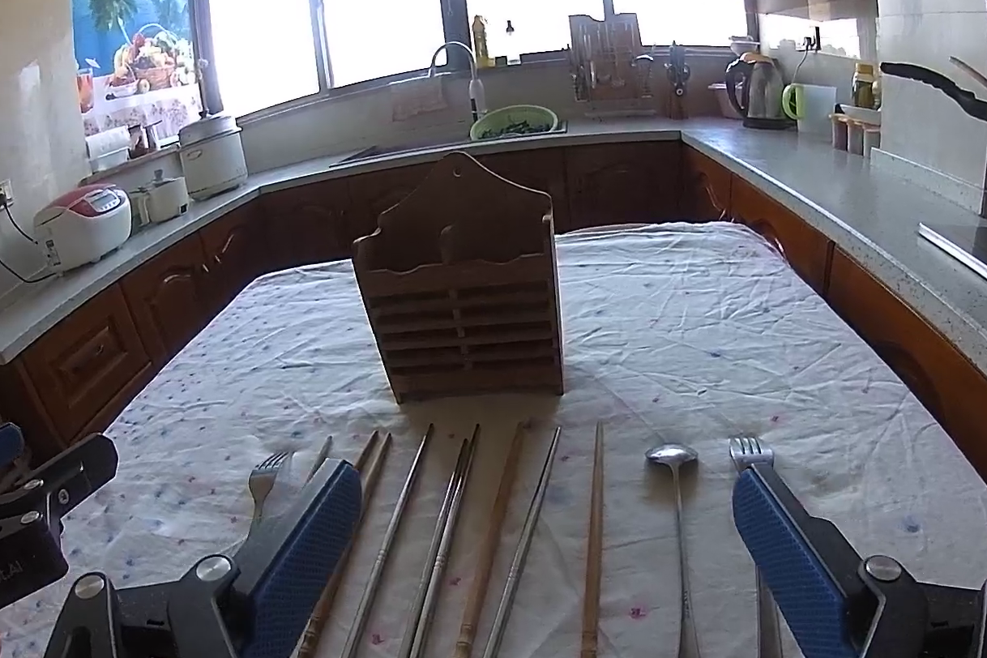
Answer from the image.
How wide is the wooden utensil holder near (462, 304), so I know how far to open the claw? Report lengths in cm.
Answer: Roughly 15.0 cm
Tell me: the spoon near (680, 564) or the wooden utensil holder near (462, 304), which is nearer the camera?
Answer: The spoon
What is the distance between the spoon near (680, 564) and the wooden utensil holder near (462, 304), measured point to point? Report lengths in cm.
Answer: Roughly 23.1 cm
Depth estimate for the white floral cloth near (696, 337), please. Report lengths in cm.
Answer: Roughly 44.6 cm
